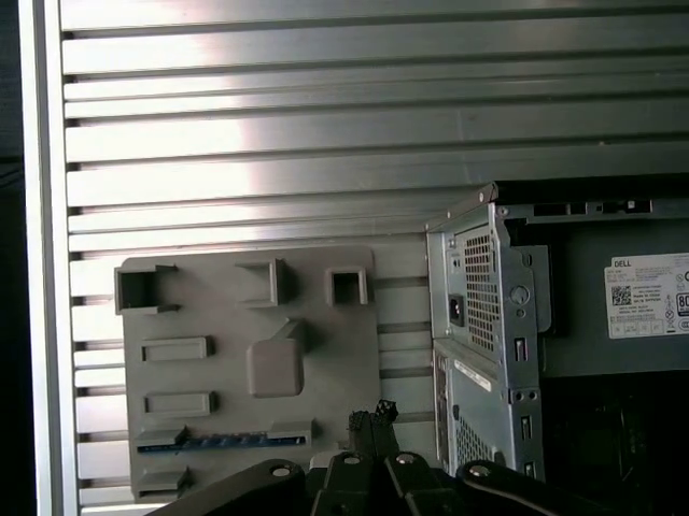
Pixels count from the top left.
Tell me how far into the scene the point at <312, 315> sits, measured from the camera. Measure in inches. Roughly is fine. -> Depth: 15 inches.
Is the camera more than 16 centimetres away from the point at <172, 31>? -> Yes
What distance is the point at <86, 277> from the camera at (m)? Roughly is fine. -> Estimated at 0.37 metres.
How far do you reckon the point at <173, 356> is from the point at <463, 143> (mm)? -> 312 millimetres
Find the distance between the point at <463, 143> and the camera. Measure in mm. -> About 381 millimetres.
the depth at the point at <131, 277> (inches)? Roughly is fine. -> Estimated at 14 inches.
